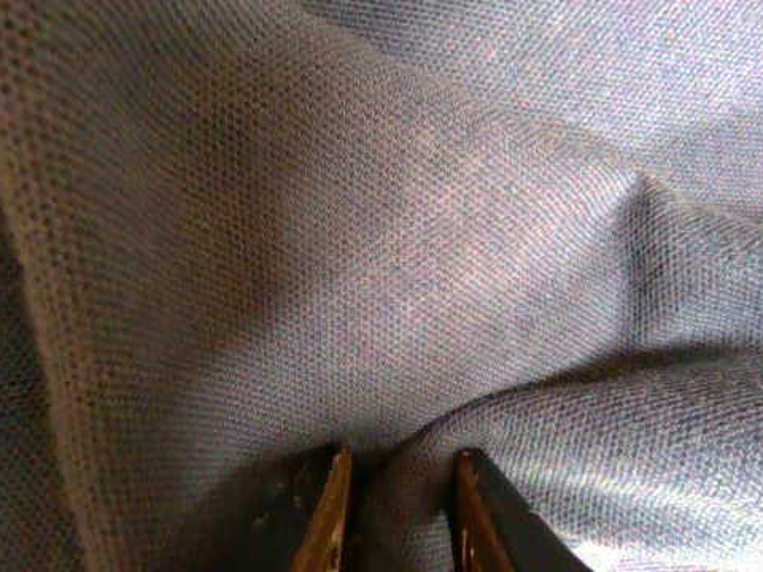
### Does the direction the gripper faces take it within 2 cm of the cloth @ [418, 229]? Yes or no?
No.

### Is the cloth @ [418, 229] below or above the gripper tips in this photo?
Above.

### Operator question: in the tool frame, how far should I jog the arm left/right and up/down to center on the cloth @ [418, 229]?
Right 3 mm, up 44 mm.

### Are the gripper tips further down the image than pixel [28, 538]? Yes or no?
No.

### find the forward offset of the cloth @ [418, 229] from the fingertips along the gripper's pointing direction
Around 8 mm.

